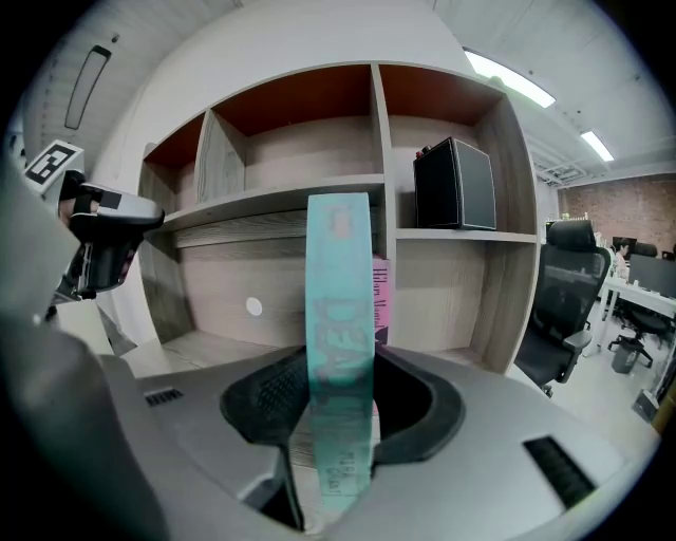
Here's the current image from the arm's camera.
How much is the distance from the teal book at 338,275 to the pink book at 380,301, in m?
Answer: Close to 0.095 meters.
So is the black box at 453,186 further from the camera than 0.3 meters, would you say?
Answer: no
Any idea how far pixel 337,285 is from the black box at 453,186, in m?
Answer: It comes to 0.187 meters.
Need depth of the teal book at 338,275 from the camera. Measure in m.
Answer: Roughly 0.083 meters from the viewpoint.
